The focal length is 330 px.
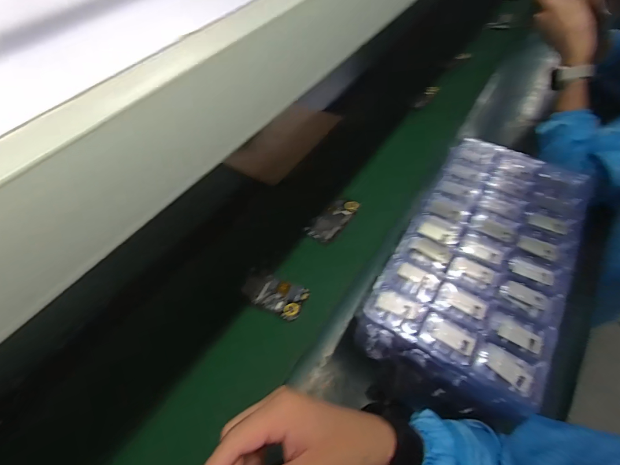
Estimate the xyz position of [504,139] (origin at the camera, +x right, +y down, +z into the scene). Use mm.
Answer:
(551, -265, 934)

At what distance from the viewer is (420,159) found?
117.4 cm

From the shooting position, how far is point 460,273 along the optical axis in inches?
17.44

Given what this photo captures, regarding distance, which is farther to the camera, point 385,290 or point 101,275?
point 101,275

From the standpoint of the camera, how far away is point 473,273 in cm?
43.6

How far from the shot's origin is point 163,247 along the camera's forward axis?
2.068 feet

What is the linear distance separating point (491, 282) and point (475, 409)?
0.163 meters

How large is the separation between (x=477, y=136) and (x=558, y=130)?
317 millimetres

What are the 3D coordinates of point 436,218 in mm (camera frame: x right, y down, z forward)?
(186, -20, 484)

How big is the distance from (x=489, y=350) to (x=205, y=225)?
0.515 meters

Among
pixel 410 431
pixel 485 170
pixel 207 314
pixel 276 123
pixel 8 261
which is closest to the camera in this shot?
pixel 8 261

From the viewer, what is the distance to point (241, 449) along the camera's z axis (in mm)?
247

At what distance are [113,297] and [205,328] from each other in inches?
6.74

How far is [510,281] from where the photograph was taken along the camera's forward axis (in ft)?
1.402

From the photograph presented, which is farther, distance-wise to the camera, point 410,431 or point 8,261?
point 410,431

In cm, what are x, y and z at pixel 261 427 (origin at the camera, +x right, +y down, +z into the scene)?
(-3.7, 14.8, 25.1)

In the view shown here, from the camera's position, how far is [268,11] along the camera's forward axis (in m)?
0.166

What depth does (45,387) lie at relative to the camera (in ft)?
1.683

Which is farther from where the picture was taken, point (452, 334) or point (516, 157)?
point (516, 157)

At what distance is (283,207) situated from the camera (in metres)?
0.668

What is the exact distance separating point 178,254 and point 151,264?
0.051 meters

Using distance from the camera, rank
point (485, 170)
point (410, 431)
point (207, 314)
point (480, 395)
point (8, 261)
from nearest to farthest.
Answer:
point (8, 261) → point (410, 431) → point (480, 395) → point (485, 170) → point (207, 314)

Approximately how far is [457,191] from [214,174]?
442mm
